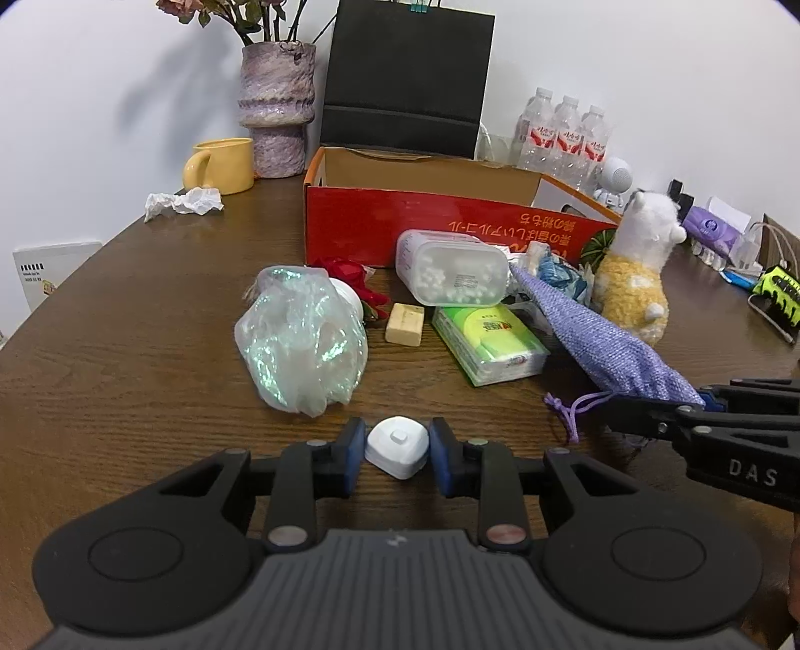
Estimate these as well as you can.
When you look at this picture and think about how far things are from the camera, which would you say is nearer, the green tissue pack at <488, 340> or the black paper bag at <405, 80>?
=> The green tissue pack
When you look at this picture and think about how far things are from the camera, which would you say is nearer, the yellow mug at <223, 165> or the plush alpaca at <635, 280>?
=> The plush alpaca
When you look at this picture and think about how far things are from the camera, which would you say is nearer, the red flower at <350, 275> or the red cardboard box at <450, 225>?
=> The red flower
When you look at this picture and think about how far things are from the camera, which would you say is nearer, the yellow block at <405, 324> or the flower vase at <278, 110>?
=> The yellow block
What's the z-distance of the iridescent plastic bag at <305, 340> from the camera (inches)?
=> 6 inches
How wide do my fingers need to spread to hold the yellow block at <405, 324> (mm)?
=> 23 millimetres
